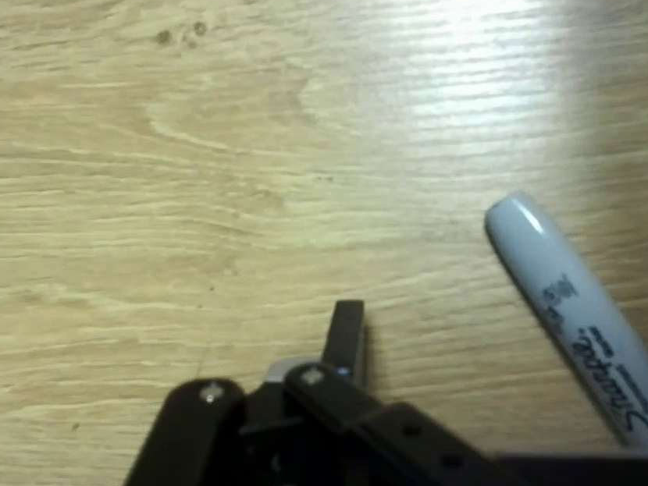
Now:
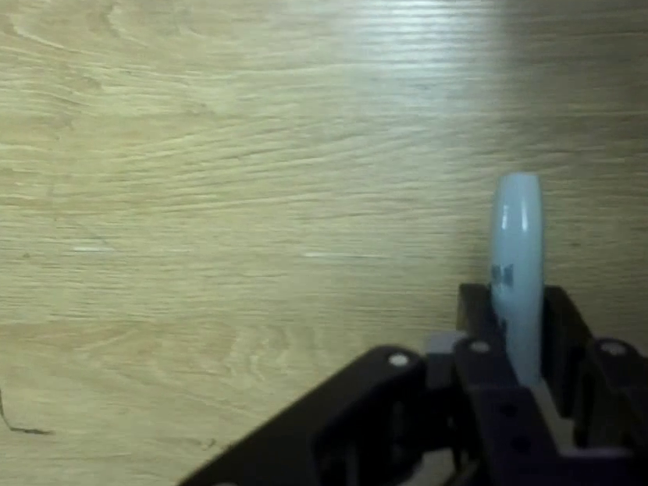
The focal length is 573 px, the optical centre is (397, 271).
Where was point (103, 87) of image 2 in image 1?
[288, 205]
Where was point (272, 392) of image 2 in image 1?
out of view
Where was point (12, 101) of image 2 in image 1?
[143, 236]
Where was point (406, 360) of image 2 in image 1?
on the gripper
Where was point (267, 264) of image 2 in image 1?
hidden
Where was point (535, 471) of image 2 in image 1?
on the gripper
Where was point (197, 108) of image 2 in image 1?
[444, 228]
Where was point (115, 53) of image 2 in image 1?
[309, 150]
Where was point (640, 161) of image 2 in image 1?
out of view
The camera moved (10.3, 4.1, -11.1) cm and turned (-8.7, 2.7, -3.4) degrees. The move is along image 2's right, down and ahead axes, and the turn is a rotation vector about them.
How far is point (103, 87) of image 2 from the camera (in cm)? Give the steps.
Same point in image 1: (288, 205)
Lens distortion: small
With the camera's turn undone = (288, 205) rotated by (8.7, -2.7, 3.4) degrees = (263, 106)
Disparity in x = 263 - 103 = 160 px
Pixels from centre = 263 - 397 = -134 px
Depth = (focal length · move right - pixels from centre · move ahead) / disparity = (573 · 10.3 - (-134) · (-11.1)) / 160 = (5901.9 - 1487.4) / 160 = 4414.5 / 160 = 27.6 cm
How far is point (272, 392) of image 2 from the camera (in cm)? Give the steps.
Same point in image 1: out of view, so can't triangulate
Depth by eye ≈ 30.4 cm
